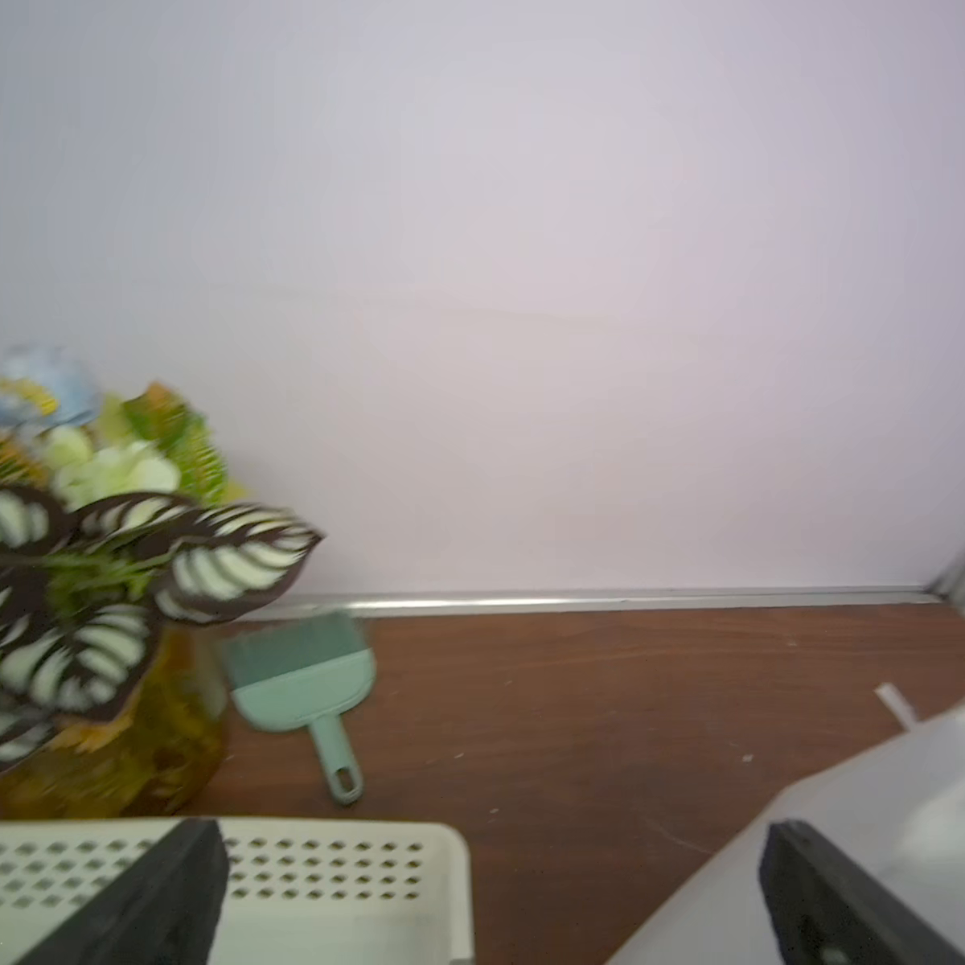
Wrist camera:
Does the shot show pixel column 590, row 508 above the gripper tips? yes
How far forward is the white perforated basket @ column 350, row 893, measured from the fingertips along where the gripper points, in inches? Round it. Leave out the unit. 5
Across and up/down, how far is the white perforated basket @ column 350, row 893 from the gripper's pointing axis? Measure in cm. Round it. left by 9; down by 26
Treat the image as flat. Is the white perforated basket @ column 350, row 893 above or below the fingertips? below
